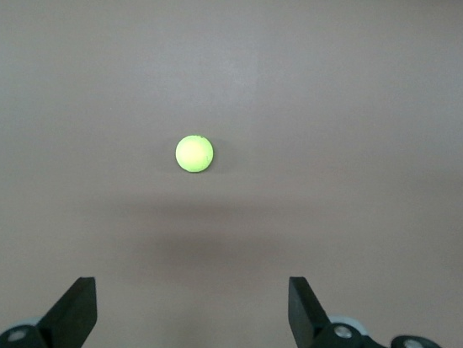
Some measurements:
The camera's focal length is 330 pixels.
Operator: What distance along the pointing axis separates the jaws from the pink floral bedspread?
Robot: I'd need a view that shows the pink floral bedspread, and this one doesn't.
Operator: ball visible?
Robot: yes
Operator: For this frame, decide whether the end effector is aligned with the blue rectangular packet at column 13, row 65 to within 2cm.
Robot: I can't tell, because I don't see any blue rectangular packet.
